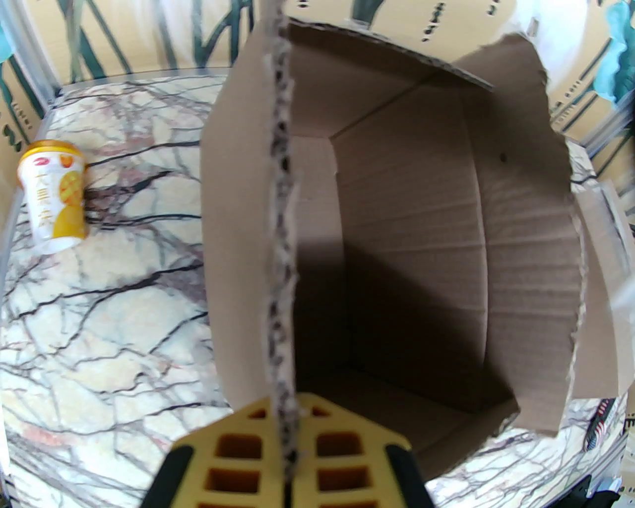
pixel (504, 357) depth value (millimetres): 145
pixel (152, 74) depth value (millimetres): 434
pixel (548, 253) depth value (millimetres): 121
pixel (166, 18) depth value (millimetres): 357
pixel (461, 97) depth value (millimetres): 160
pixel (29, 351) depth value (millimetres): 276
